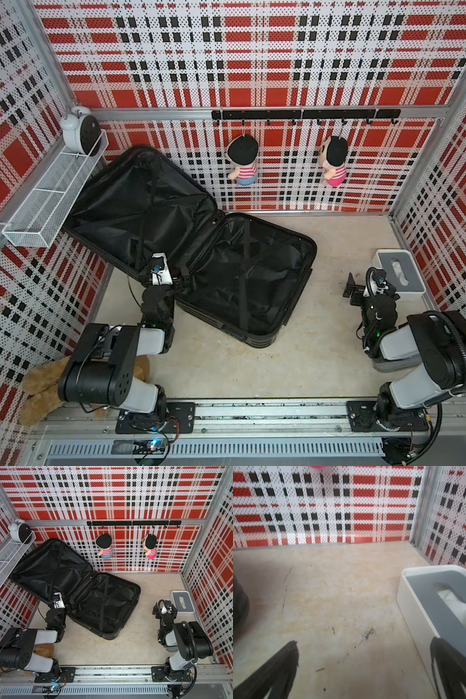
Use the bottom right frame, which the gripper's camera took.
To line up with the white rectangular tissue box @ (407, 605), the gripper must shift right.
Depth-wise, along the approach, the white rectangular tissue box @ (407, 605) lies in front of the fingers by 4.8 inches.
